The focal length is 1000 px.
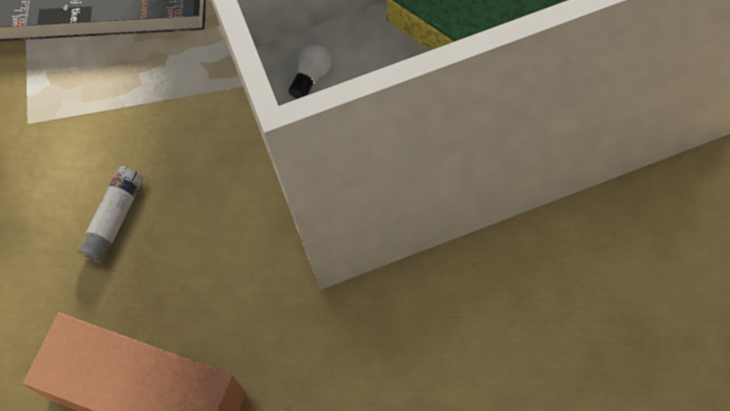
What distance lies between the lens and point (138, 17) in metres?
0.719

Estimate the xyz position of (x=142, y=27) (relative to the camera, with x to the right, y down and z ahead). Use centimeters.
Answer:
(-16.3, -13.1, 73.1)

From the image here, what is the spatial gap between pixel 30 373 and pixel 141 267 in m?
0.104

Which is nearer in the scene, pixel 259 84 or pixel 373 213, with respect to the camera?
pixel 259 84

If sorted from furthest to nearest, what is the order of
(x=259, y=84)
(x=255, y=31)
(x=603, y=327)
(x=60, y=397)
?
(x=255, y=31), (x=603, y=327), (x=60, y=397), (x=259, y=84)

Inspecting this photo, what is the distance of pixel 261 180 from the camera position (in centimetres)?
68.1

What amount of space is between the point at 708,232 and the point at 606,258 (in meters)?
0.068

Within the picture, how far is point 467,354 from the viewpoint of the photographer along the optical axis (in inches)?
24.53

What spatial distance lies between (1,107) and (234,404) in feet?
0.949

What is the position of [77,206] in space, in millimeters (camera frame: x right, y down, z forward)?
(-197, 1, 684)

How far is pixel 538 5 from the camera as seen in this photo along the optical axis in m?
0.623

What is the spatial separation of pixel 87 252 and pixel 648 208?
0.367 metres

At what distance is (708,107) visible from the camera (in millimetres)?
613

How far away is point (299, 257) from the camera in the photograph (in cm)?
65.7

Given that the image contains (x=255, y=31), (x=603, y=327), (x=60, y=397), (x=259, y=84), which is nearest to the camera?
(x=259, y=84)

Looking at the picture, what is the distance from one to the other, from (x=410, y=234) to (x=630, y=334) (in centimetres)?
15.0

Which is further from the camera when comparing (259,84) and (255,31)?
(255,31)

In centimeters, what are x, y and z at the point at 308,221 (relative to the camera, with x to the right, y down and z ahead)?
(-3.1, 0.9, 54.7)

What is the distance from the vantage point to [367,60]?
70.9cm

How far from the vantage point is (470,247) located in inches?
25.63

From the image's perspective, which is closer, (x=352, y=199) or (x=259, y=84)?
(x=259, y=84)

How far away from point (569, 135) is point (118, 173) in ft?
0.989

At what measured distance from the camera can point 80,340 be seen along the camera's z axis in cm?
59.7
